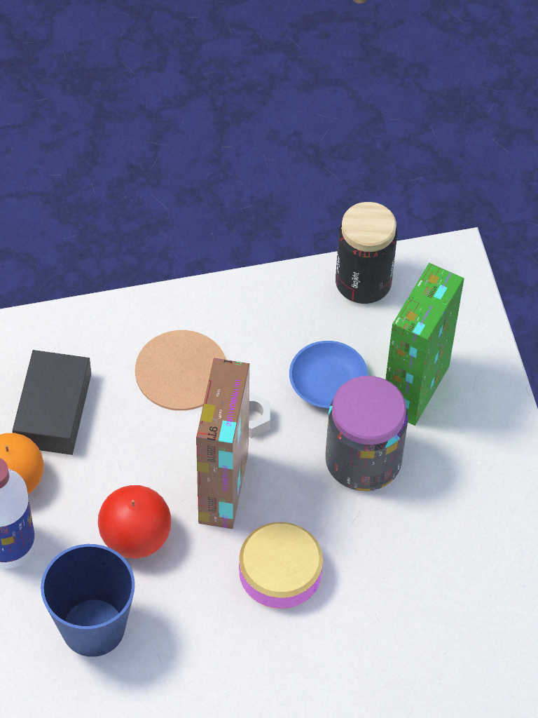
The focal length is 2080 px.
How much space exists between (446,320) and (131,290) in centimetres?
38.3

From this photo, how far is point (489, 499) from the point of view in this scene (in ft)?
7.161

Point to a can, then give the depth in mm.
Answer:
(280,565), 2099 mm

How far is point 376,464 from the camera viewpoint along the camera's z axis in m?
2.132

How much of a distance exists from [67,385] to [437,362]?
0.392 metres

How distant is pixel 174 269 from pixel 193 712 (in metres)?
1.382

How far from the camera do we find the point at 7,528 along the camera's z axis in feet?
6.752

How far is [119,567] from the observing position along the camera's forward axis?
204.5 cm

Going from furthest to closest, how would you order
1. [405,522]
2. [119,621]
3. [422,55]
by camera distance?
[422,55], [405,522], [119,621]

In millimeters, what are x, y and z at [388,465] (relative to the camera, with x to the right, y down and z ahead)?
(123, 109, 2145)

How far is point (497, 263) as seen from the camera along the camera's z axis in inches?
132.14

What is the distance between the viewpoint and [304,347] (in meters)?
2.260

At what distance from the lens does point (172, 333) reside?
89.80 inches

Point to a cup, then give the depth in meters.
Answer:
[89,597], 2.106 meters

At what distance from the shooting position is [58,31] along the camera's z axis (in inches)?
141.76

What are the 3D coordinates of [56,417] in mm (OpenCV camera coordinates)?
(-224, 62, 2187)

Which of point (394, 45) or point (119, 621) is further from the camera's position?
point (394, 45)

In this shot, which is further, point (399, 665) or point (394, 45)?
point (394, 45)

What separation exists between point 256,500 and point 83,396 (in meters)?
0.219
